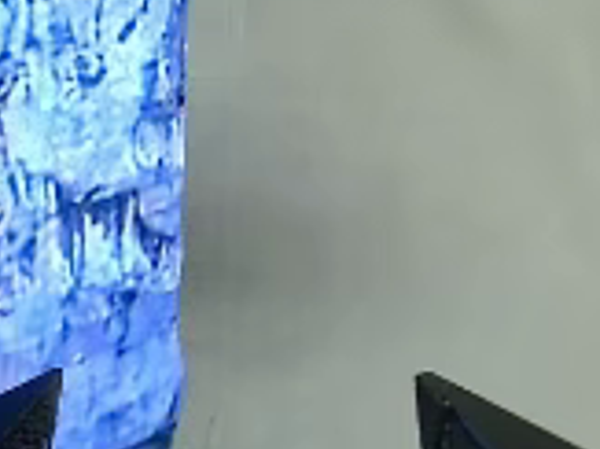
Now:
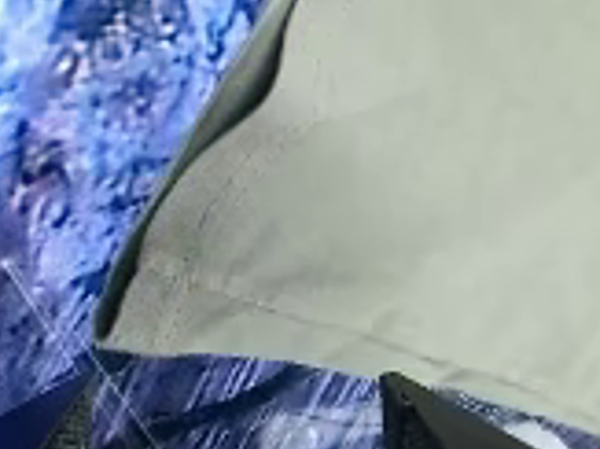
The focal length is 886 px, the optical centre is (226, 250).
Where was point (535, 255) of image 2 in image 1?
[488, 293]
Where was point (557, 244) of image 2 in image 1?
[508, 280]
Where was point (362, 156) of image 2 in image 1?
[280, 242]
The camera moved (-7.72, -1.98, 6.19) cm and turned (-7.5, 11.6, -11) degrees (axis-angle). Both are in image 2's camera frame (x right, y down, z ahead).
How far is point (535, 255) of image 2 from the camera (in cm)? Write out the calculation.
In image 1: (488, 293)
Lens distortion: small
Without the rotation = (488, 293) rotated by (7.5, -11.6, 11) degrees = (301, 208)
Disparity in x = 301 - 535 = -234 px
Pixels from centre = 301 - 226 = 75 px
Depth = (focal length * move right - pixels from centre * move ahead) / disparity = (886 * (-7.72) - 75 * 6.19) / (-234) = (-6839.92 - 464.25) / (-234) = -7304.17 / (-234) = 31.2 cm
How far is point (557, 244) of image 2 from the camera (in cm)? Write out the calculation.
In image 1: (508, 280)
Lens distortion: small
Without the rotation = (508, 280) rotated by (7.5, -11.6, 11) degrees = (322, 200)
Disparity in x = 322 - 557 = -235 px
Pixels from centre = 322 - 226 = 96 px
Depth = (focal length * move right - pixels from centre * move ahead) / disparity = (886 * (-7.72) - 96 * 6.19) / (-235) = (-6839.92 - 594.24) / (-235) = -7434.16 / (-235) = 31.6 cm
